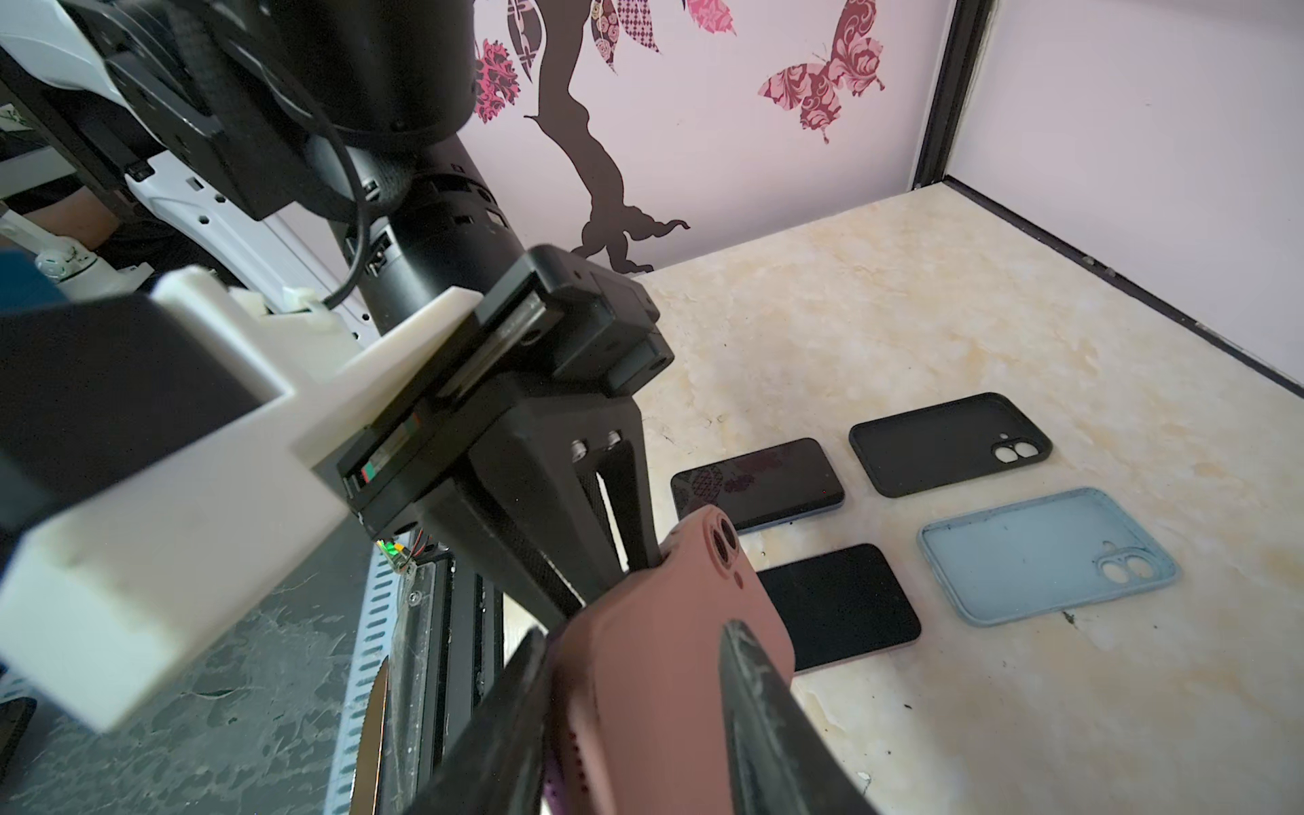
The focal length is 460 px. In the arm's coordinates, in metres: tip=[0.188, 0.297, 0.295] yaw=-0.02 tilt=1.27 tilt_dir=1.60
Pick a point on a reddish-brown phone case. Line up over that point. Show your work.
Reddish-brown phone case: pixel (671, 649)
Going straight down, the gripper lands at: (697, 806)
Gap right in the picture ≈ 0.008 m (measured parallel to the ground, though from here the point appears left of the landing spot)
Gap up in the picture ≈ 0.005 m
Picture right, in the arm's axes = (cos(yaw), sin(yaw)) = (cos(-0.02), sin(-0.02)) = (1.000, -0.020)
Picture up, in the arm's axes = (-sin(yaw), cos(yaw)) = (0.020, 1.000)
Move = gap right × picture right + gap up × picture up = 0.008 × (1.000, -0.020) + 0.005 × (0.020, 1.000) = (0.008, 0.005) m
New position = tip + move = (0.188, 0.297) + (0.008, 0.005) = (0.196, 0.302) m
Distance to move = √(0.008² + 0.005²) = 0.009 m
Lined up before moving (within 0.02 m)? 0.009 < 0.02, so yes
